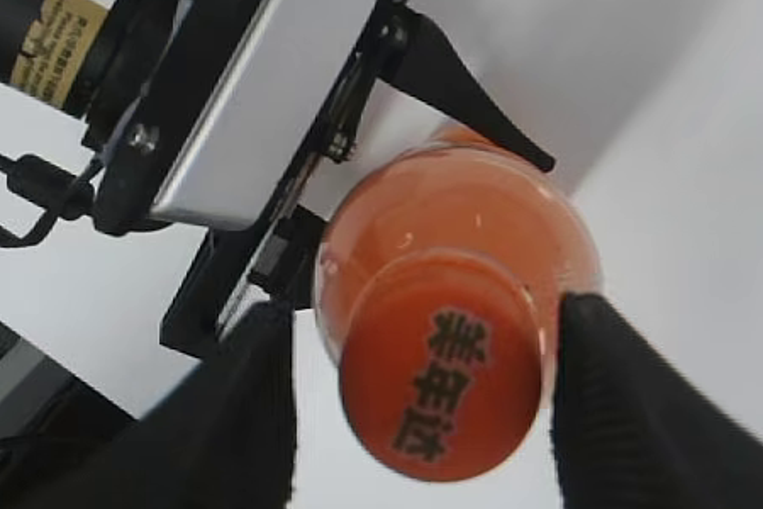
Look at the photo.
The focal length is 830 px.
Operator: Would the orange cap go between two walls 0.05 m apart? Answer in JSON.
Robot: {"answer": true}
